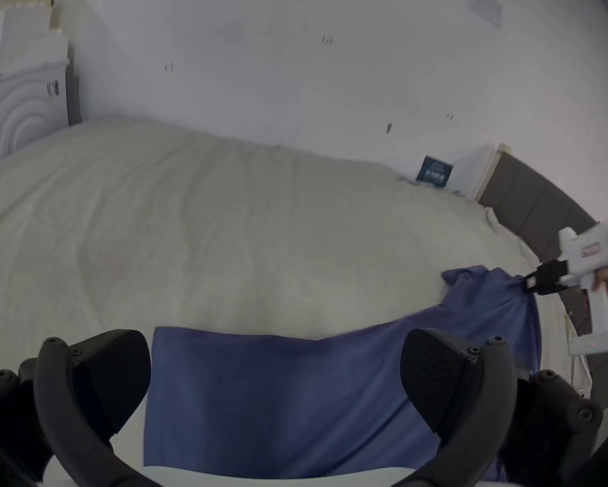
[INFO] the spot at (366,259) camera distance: 430 mm
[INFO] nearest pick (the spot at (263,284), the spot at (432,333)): The spot at (432,333)
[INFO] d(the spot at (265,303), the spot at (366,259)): 215 mm
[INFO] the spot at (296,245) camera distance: 411 mm
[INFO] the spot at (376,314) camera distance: 339 mm
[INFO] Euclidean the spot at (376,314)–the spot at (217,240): 277 mm
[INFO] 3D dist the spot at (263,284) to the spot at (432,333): 273 mm
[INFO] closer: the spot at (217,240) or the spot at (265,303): The spot at (265,303)
